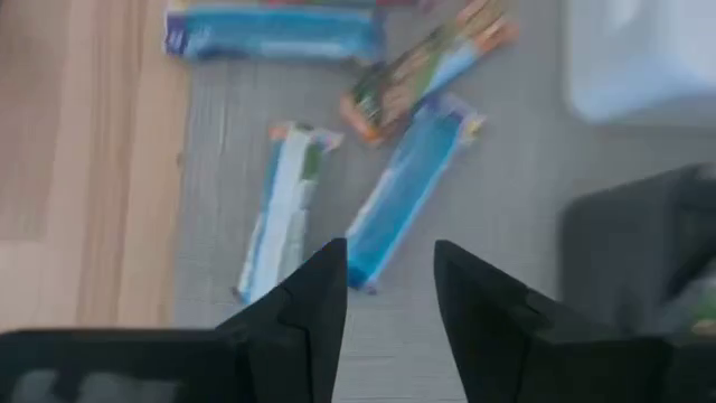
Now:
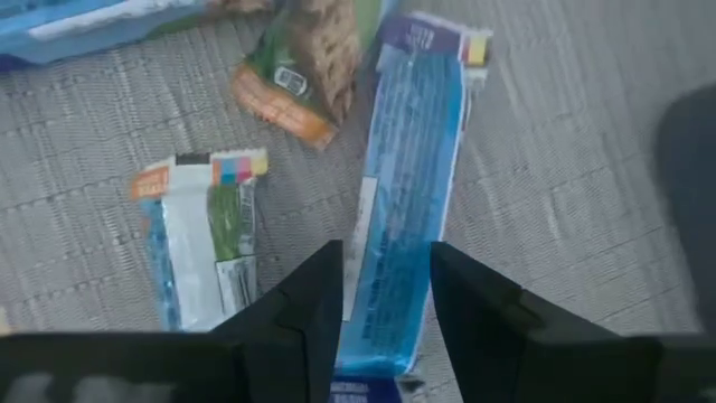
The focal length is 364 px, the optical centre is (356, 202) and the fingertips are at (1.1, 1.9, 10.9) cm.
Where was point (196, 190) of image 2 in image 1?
[300, 144]
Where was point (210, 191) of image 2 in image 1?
[307, 147]
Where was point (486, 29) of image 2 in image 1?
[483, 116]
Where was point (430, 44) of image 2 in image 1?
[449, 113]
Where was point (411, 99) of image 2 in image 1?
[424, 137]
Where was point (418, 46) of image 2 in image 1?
[442, 112]
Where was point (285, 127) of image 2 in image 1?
[356, 129]
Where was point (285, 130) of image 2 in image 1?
[356, 130]
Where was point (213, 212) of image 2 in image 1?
[304, 157]
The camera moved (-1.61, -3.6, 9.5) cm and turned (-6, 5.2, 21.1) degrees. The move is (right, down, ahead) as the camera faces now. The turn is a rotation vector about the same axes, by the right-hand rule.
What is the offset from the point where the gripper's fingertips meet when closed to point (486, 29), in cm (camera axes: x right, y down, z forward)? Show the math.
Match in image 1: (483, 116)
Lens distortion: small
Without the rotation = (483, 116) rotated by (6, -5.2, -21.1) degrees = (405, 43)
Parallax in x = 405 - 486 = -81 px
Pixels from centre = 405 - 356 = 49 px
Depth = (focal length · move right - pixels from centre · move ahead) / parallax = (364 · (-1.61) - 49 · 9.5) / (-81) = (-586.04 - 465.5) / (-81) = -1051.54 / (-81) = 13.0 cm
Right of the camera = (x - centre x) · depth / focal length = (486 - 356) · 13.0 / 364 = 4.6 cm
Down from the camera = (y - centre y) · depth / focal length = (29 - 202) · 13.0 / 364 = -6.2 cm
Offset = (right, down, depth) - fingertips = (4.6, -6.2, 13.0) - (1.1, 1.9, 10.9) = (3.5, -8.1, 2.1) cm
Is that point where the fingertips would close? no
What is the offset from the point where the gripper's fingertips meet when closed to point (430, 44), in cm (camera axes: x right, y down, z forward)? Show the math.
Match in image 1: (449, 113)
Lens distortion: small
Without the rotation = (449, 113) rotated by (6, -5.2, -21.1) degrees = (372, 51)
Parallax in x = 372 - 430 = -58 px
Pixels from centre = 372 - 356 = 16 px
Depth = (focal length · move right - pixels from centre · move ahead) / parallax = (364 · (-1.61) - 16 · 9.5) / (-58) = (-586.04 - 152) / (-58) = -738.04 / (-58) = 12.7 cm
Right of the camera = (x - centre x) · depth / focal length = (430 - 356) · 12.7 / 364 = 2.6 cm
Down from the camera = (y - centre y) · depth / focal length = (44 - 202) · 12.7 / 364 = -5.5 cm
Offset = (right, down, depth) - fingertips = (2.6, -5.5, 12.7) - (1.1, 1.9, 10.9) = (1.5, -7.4, 1.8) cm
Is that point where the fingertips would close? no
